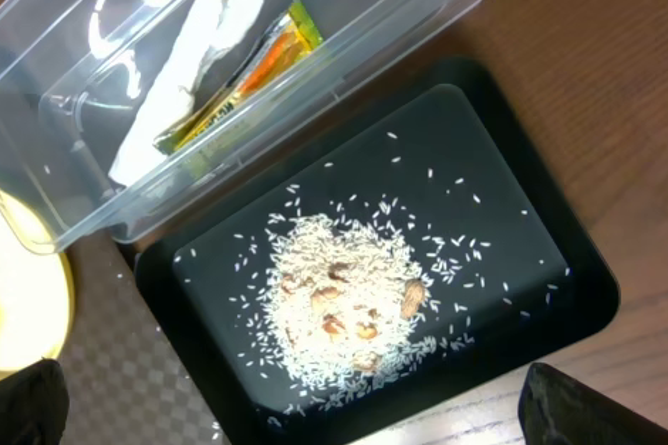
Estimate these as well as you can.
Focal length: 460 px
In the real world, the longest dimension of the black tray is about 11.1 inches.
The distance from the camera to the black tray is 12.0 inches.
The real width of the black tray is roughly 7.9 inches.
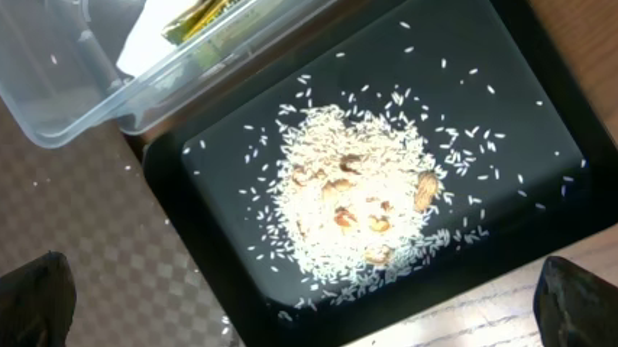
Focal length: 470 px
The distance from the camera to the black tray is 12.0 inches.
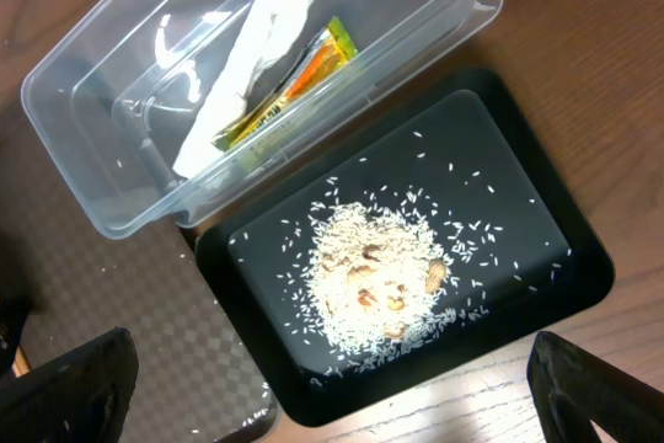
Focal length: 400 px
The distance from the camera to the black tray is 12.0 inches.
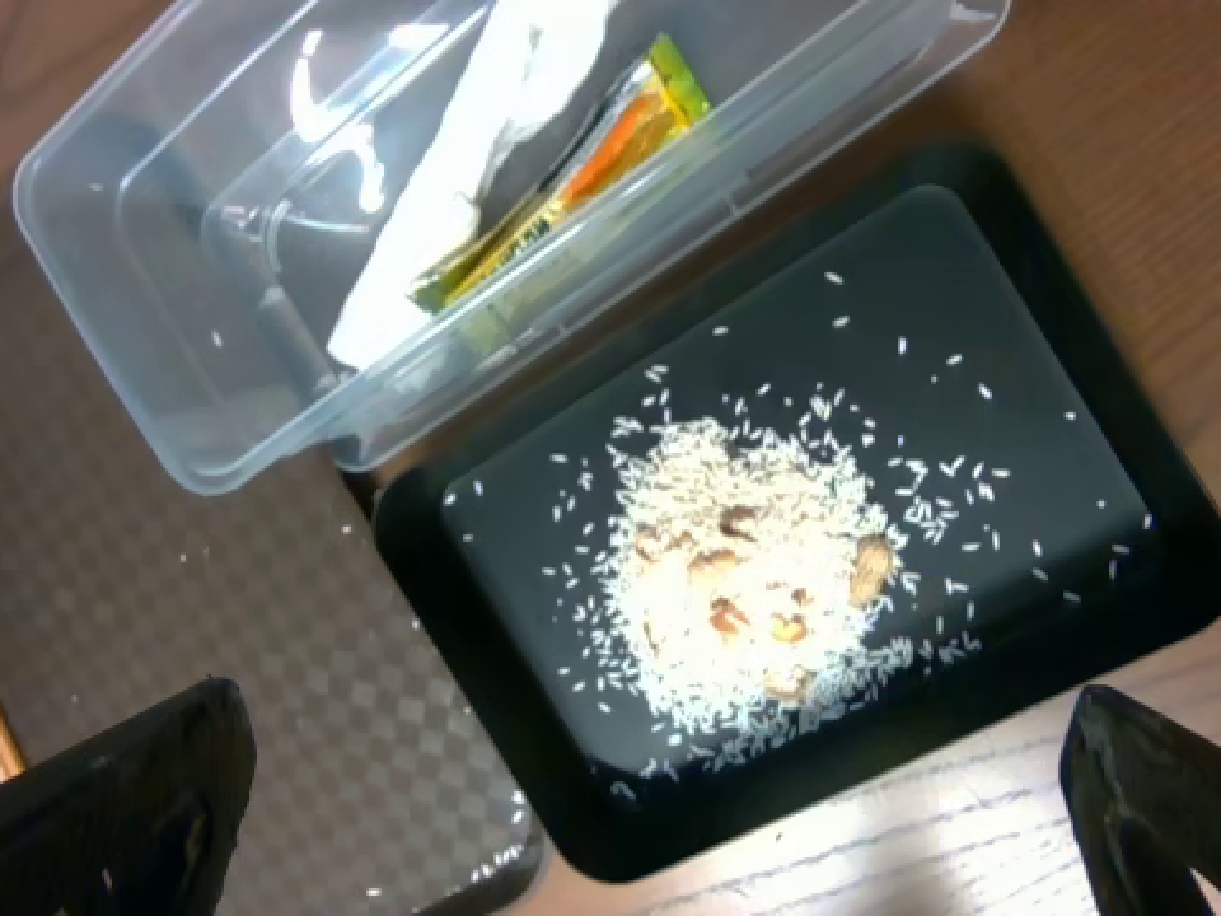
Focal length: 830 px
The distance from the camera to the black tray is 12.0 inches.
